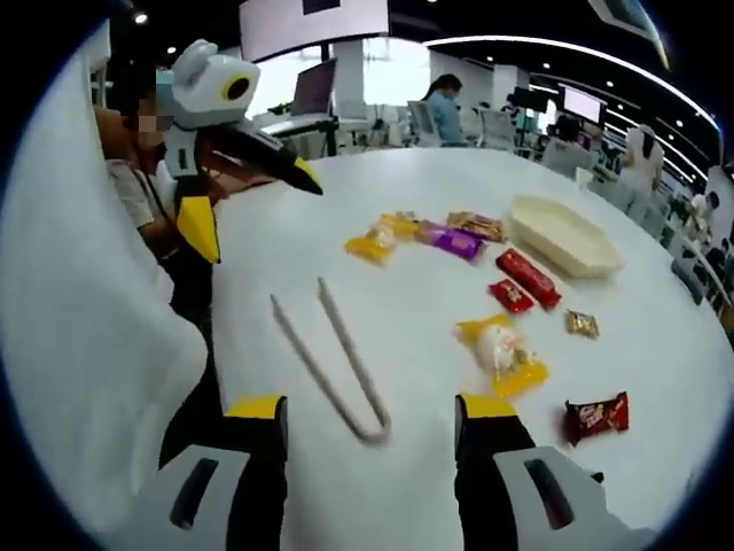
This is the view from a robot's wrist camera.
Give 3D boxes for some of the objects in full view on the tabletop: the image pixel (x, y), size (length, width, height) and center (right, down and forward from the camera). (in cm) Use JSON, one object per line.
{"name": "yellow snack package", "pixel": [513, 369], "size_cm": [6.9, 4.8, 1.9], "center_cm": [10.2, 5.5, 15.1]}

